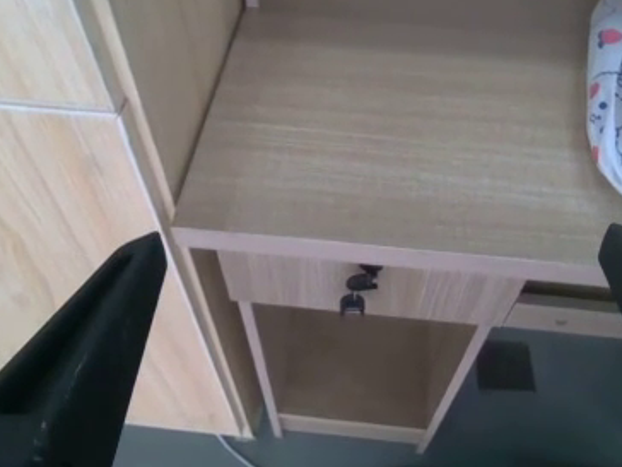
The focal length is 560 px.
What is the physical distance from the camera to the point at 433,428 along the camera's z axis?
92.5 cm

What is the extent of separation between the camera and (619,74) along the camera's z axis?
0.52 m

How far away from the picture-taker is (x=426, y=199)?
0.50 m

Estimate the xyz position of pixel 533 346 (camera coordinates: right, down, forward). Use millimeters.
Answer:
(475, 242, 1187)

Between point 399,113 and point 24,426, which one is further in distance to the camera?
point 399,113

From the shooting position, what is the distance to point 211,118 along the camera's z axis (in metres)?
0.56

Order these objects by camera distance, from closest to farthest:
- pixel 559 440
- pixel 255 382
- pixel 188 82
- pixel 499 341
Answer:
pixel 188 82 < pixel 255 382 < pixel 559 440 < pixel 499 341

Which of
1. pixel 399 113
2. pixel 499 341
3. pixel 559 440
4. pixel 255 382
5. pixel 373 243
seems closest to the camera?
pixel 373 243

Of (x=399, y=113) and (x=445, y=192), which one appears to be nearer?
(x=445, y=192)

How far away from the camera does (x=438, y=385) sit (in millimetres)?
869

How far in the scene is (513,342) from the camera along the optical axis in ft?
3.91

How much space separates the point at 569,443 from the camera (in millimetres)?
1061

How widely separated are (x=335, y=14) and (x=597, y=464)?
935 millimetres

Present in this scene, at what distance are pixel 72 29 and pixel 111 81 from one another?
0.147 ft

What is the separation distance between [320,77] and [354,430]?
2.197ft

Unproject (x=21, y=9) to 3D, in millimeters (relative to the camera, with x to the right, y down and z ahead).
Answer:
(-170, -131, 346)

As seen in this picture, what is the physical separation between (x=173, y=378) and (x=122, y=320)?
2.475ft

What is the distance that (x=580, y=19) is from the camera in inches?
26.38

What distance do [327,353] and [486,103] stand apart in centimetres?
60.5

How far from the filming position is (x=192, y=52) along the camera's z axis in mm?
518

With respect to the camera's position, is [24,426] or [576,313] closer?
[24,426]

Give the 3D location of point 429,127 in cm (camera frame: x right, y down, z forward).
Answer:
(11.5, -10.2, 55.8)

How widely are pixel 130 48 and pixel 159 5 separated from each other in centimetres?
6.6
